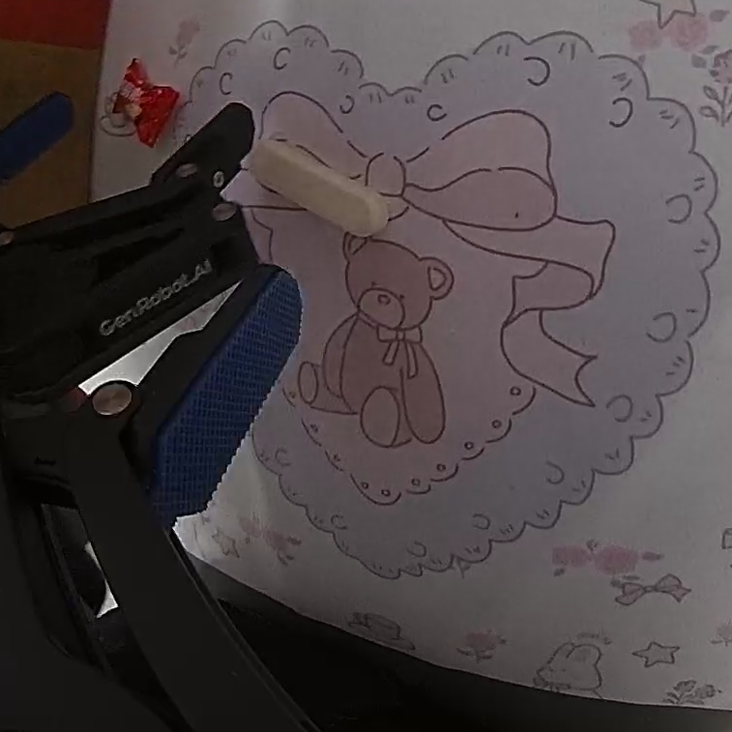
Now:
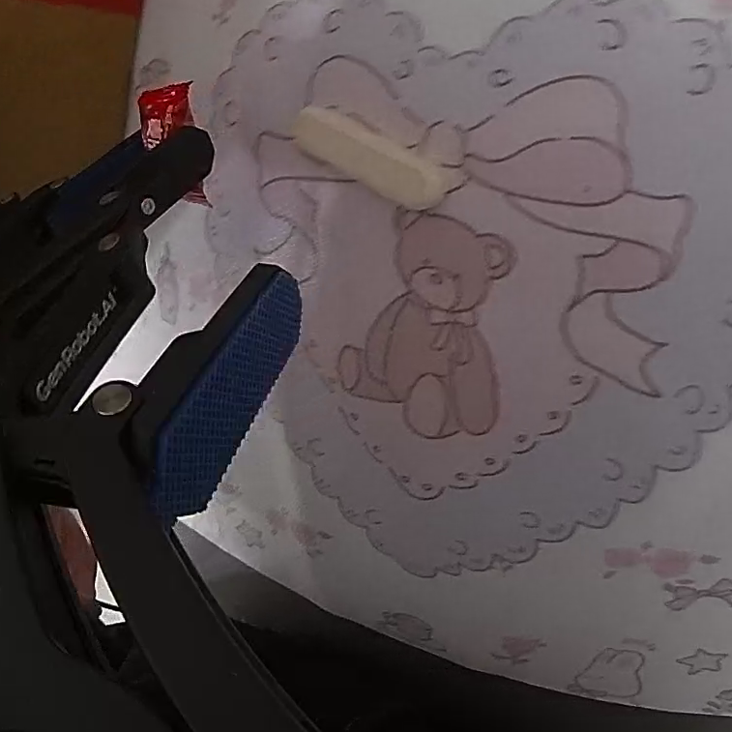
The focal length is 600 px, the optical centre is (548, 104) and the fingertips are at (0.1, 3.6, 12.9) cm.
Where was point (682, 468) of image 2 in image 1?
[618, 471]
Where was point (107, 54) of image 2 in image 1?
[72, 89]
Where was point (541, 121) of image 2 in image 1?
[473, 153]
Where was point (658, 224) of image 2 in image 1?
[584, 247]
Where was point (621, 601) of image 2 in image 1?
[573, 598]
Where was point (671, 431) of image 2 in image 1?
[606, 437]
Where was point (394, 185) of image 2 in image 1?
[341, 213]
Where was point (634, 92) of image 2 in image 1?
[559, 125]
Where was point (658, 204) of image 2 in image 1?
[583, 229]
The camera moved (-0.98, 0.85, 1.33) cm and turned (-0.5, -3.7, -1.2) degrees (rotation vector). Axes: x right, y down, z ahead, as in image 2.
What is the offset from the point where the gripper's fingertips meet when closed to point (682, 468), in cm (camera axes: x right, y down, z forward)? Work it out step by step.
Same point in image 1: (618, 471)
Lens distortion: too large to triangulate
Depth by eye ≈ 16.3 cm
Right of the camera ≈ 4.3 cm
Down from the camera ≈ 11.7 cm
Offset = (right, down, depth) − fingertips = (4.3, 11.7, 16.3) − (0.1, 3.6, 12.9) = (4.2, 8.1, 3.4) cm
Between the fingers? no
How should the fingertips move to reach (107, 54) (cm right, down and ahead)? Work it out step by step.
Same point in image 1: (72, 89)
Lens distortion: too large to triangulate
Depth by eye ≈ 22.4 cm
Right of the camera ≈ -20.6 cm
Down from the camera ≈ -2.3 cm
Offset = (right, down, depth) − fingertips = (-20.6, -2.3, 22.4) − (0.1, 3.6, 12.9) = (-20.7, -5.9, 9.5) cm
Between the fingers? no
